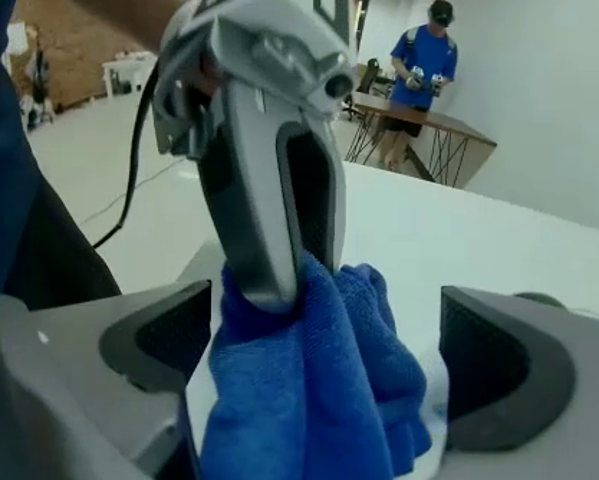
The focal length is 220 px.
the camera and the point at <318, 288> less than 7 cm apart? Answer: no
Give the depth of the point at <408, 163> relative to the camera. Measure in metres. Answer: The depth is 2.122 m.
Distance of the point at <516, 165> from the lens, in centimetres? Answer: Its depth is about 79.8 cm.
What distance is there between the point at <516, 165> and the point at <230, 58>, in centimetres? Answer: That's roughly 143.1 cm.
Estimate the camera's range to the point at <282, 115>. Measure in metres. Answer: Its depth is about 0.100 m.
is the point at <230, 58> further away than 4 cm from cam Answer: yes
